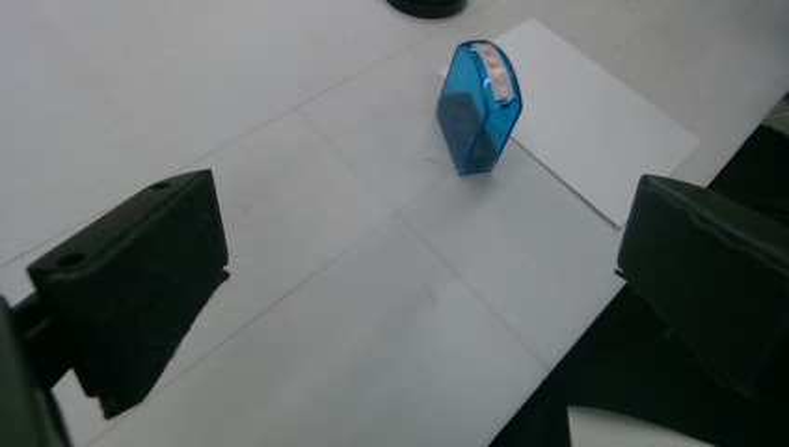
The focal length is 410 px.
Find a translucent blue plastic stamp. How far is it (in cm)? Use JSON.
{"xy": [477, 110], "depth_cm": 19.7}
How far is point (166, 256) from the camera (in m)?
0.07
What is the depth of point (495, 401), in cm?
17.7
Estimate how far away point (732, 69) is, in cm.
30.5
